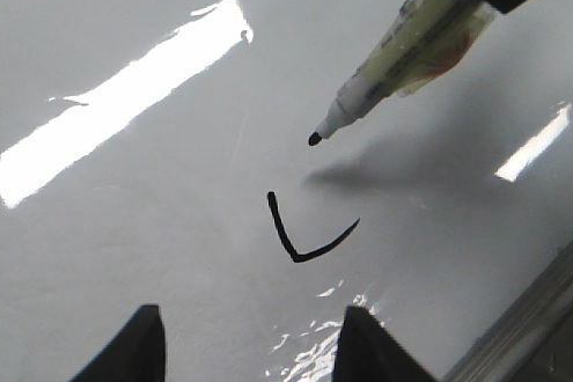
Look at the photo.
Relative to the end effector, the marker falls on the right.
The forward distance from the fingertips along the gripper's axis to the marker is 0.106 metres.
